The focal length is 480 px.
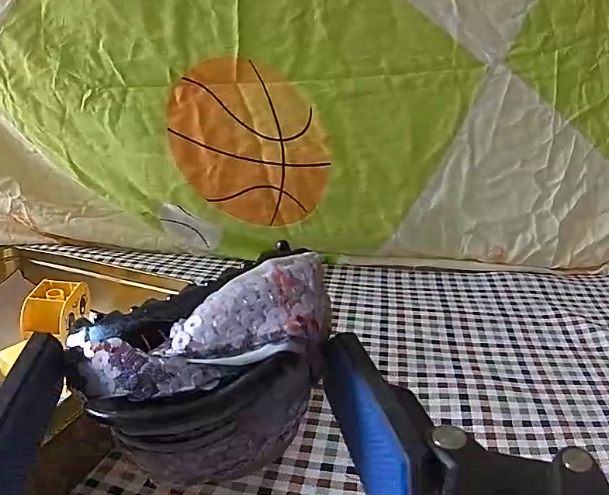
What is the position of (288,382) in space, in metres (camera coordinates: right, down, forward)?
(-0.003, 0.030, 0.105)

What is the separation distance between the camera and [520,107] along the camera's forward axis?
418mm

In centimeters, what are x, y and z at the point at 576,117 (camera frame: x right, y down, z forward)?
(28.6, -12.2, 41.9)

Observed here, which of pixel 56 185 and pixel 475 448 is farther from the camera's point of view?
pixel 56 185

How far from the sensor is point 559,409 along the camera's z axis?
275 mm

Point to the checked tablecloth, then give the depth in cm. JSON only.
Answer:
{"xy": [535, 419], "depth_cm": 26.7}

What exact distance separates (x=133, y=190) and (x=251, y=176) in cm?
12.6

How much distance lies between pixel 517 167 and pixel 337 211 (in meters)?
0.188

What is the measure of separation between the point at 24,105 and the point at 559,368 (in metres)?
0.558

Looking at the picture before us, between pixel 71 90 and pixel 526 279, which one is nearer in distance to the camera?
pixel 71 90

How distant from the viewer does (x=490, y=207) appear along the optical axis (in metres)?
0.452

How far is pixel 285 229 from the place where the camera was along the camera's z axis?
46.4cm

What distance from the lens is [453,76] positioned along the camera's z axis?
1.349 feet

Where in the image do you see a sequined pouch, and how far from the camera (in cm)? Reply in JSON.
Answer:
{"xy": [209, 357], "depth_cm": 10.1}

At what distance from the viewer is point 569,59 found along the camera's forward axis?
40.1 cm

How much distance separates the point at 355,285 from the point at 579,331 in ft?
0.722

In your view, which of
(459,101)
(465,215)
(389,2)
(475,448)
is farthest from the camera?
(465,215)

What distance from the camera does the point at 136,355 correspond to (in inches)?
3.94

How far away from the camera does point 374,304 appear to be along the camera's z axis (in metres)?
0.419
